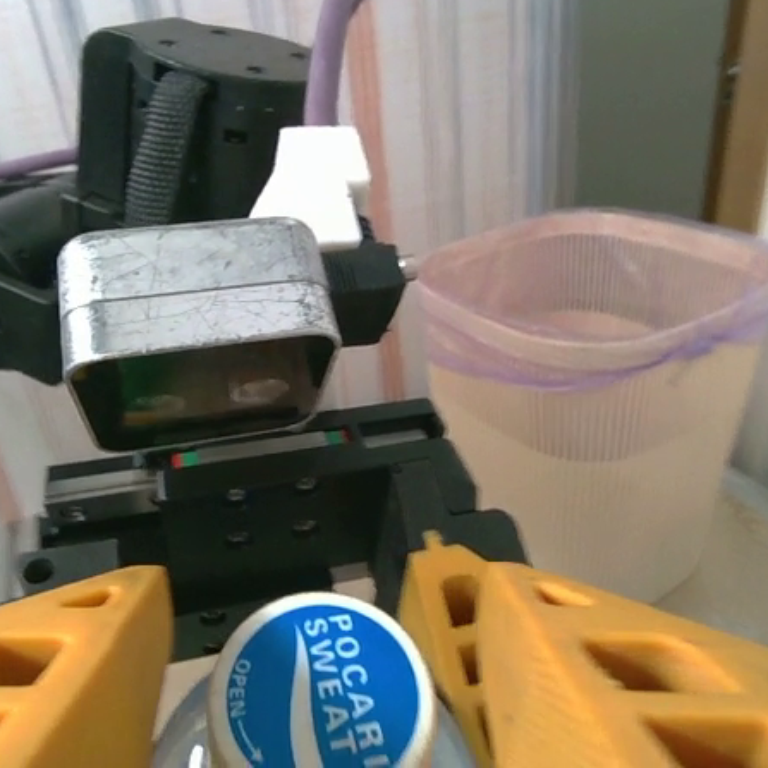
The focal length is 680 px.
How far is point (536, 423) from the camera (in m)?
0.50
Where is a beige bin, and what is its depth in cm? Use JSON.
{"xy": [578, 449], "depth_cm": 49.0}
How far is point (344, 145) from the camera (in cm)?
12.9
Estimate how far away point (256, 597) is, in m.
0.17
